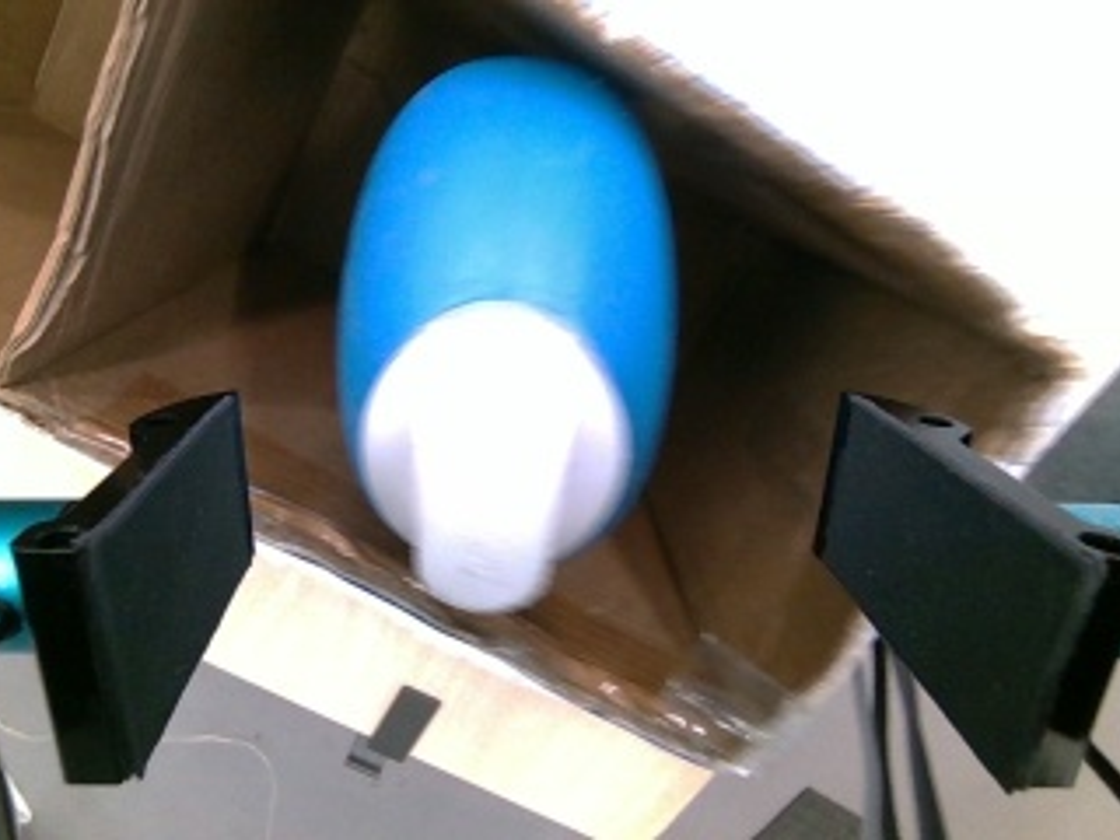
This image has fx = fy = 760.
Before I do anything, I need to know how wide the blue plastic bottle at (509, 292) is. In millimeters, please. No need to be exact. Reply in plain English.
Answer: Around 52 mm across.
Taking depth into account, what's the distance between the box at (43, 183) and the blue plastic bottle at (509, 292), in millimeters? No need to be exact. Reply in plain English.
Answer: About 177 mm apart.
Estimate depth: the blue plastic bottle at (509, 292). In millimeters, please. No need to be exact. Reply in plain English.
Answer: Approximately 101 mm.
